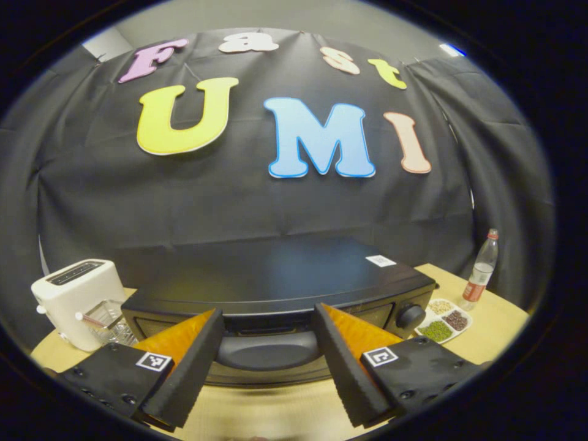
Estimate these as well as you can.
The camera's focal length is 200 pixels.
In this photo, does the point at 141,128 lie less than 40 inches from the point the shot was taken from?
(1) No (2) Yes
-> (2) Yes
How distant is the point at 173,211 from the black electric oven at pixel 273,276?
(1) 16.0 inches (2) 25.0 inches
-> (1) 16.0 inches
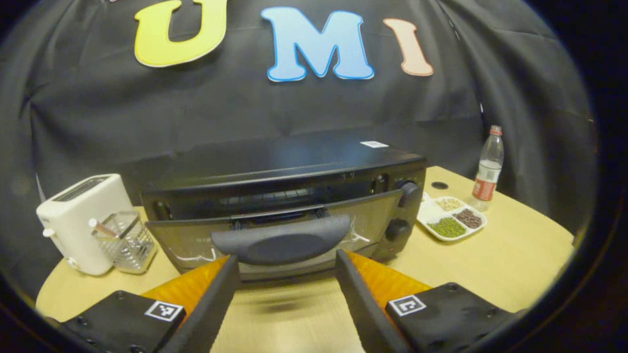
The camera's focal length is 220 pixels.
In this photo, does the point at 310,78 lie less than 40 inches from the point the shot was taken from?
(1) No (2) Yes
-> (2) Yes
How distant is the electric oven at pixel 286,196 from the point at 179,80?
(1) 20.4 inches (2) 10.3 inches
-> (1) 20.4 inches
